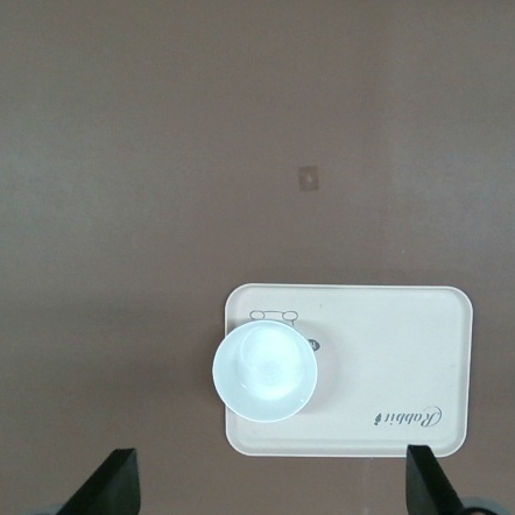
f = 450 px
Q: For alignment with the pale round container at (265, 369), what lateral step should the arm take? In m, please.
A: Left by 0.037 m.
Q: How far is the pale round container at (265, 369) in front of your fingers, counting only the direction they point? In m, please.
A: About 0.384 m.
